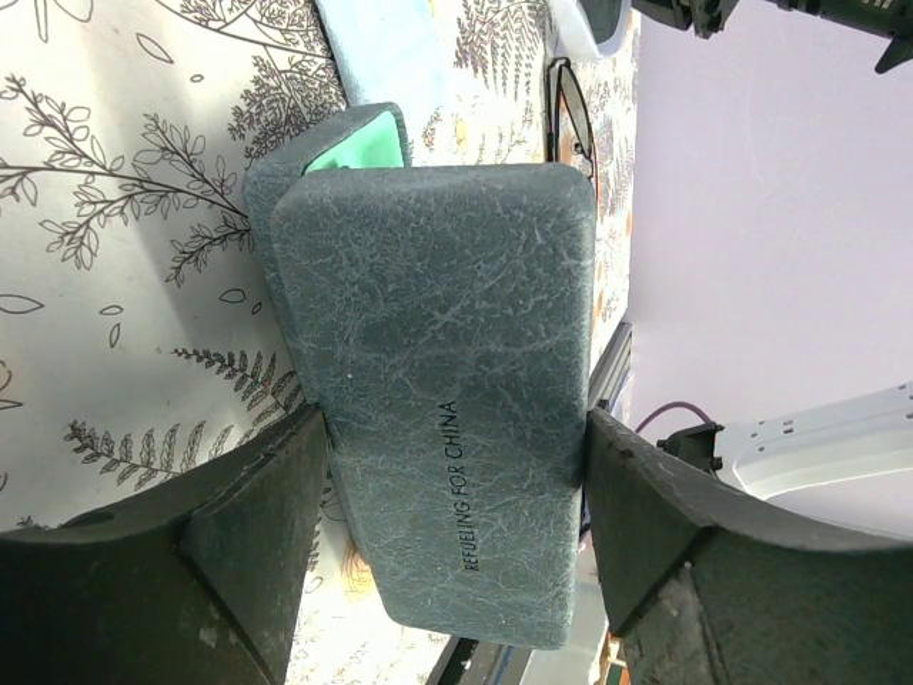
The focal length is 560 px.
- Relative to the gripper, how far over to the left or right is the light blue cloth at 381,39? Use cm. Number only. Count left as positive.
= 2.6
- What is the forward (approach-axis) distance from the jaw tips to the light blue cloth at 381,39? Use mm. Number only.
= 124
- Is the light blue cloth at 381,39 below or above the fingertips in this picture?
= above
